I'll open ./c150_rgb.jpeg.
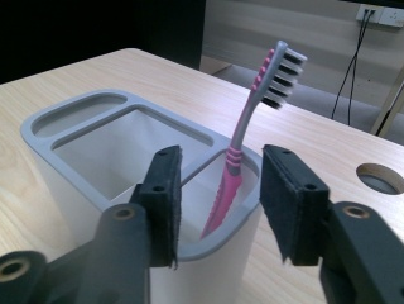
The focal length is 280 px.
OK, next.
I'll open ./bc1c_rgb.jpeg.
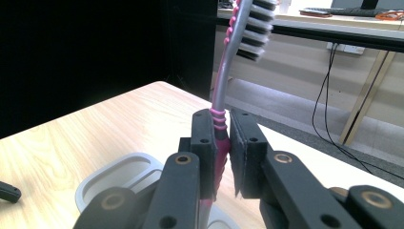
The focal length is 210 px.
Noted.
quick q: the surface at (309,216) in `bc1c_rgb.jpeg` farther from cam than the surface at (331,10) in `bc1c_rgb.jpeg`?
no
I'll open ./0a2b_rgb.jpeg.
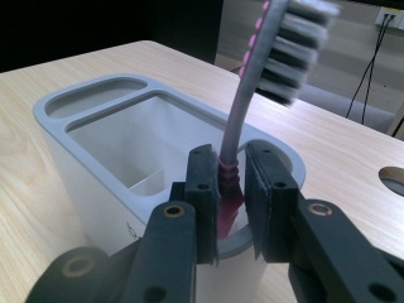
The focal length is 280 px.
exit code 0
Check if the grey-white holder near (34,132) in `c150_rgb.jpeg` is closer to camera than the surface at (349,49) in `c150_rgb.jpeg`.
yes
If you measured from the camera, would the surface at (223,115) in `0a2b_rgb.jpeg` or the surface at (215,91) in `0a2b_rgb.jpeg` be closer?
surface at (223,115) in `0a2b_rgb.jpeg`
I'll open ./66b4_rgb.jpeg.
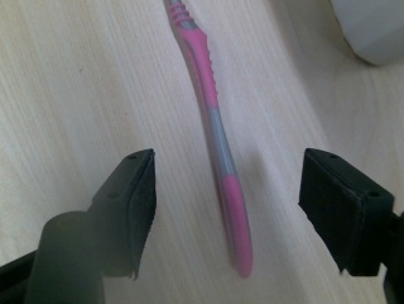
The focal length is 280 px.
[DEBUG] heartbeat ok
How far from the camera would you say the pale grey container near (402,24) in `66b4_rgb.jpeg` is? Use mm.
108
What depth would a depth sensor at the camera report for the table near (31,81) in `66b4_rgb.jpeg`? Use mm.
130
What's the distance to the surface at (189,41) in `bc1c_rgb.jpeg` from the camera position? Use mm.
1305
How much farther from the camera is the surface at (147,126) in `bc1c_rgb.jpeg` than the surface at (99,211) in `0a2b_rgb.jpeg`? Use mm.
322
